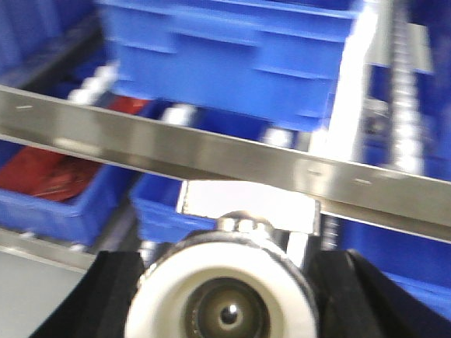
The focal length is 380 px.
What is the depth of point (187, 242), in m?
0.101
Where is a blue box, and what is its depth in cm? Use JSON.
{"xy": [261, 58], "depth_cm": 47.7}
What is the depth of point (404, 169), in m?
0.448
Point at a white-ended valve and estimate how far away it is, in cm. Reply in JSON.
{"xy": [223, 304], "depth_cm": 10.4}
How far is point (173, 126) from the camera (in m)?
0.483
